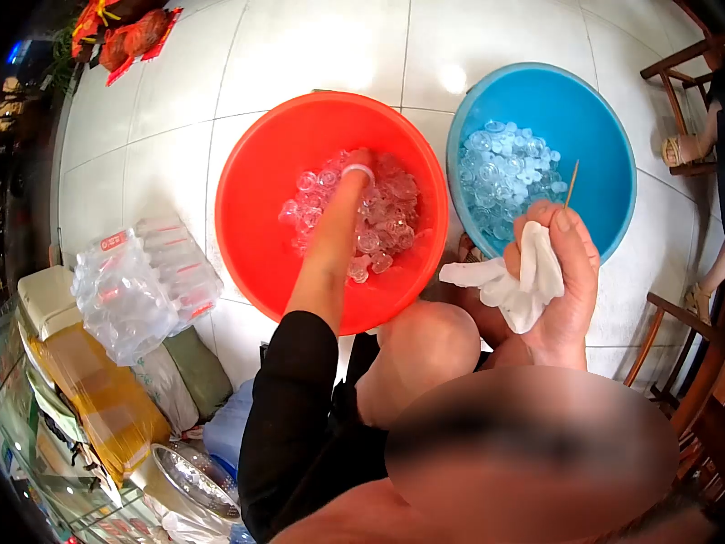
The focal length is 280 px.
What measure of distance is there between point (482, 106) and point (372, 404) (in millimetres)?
597

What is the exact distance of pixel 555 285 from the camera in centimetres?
13.2

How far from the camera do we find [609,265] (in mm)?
578

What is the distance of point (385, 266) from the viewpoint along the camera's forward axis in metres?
0.591

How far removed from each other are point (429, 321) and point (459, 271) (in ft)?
0.334

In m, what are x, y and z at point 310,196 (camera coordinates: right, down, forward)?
(-0.118, -0.172, 0.610)

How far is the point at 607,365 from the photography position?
2.028 feet

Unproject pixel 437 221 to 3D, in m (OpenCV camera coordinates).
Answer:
(0.097, -0.066, 0.349)

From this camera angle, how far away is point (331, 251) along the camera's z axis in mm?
364

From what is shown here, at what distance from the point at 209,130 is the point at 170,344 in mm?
702

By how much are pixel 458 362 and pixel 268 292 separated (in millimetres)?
402

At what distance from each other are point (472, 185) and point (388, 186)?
0.599 feet

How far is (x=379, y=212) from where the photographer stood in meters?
0.568

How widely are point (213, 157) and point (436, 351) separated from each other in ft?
2.741

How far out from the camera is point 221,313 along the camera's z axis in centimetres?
85.4

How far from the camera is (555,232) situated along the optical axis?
129 mm

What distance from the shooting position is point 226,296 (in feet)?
2.692

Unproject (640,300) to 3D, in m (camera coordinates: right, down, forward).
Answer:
(0.908, 0.093, 0.559)
